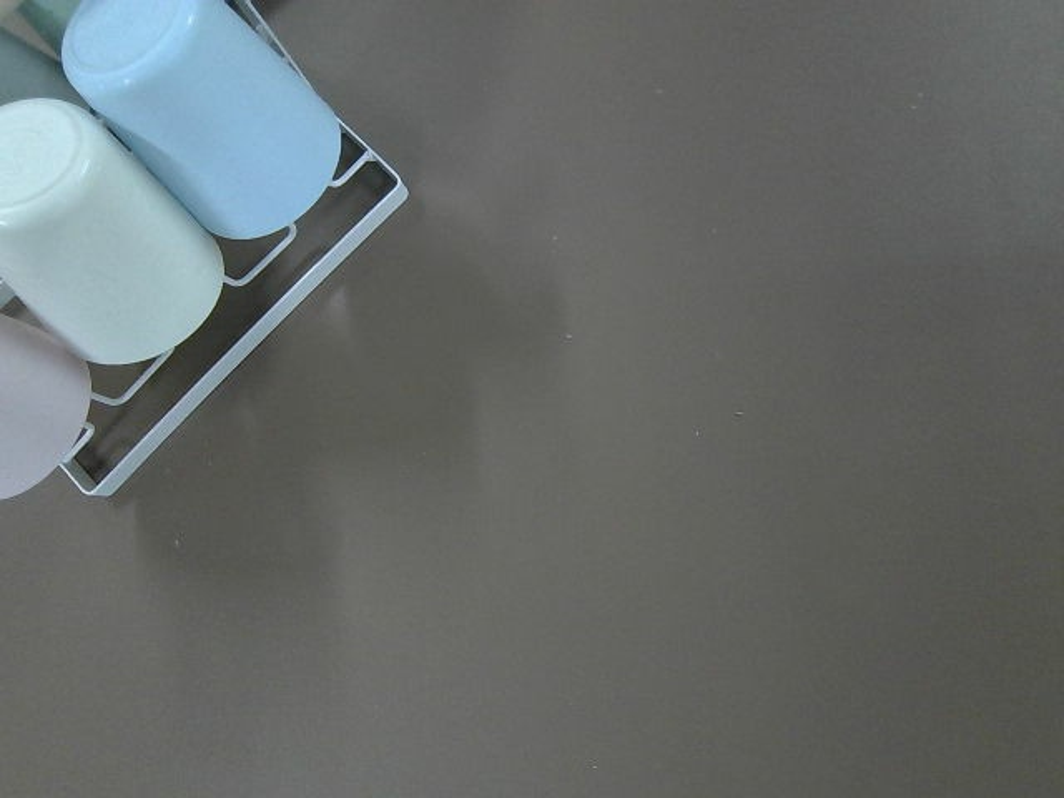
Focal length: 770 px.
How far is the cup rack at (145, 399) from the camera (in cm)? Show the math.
Actual size ≈ 23.2 cm
Edges: (63, 470), (376, 153)
Size in pixels = √((376 - 63)² + (470 - 153)²) = 445 px
Distance from the camera = focal length · actual size / size in pixels = 770 · 23.2 / 445 = 40.1 cm
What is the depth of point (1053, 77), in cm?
37.6
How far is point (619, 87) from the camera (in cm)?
40.6
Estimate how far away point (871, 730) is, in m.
0.334
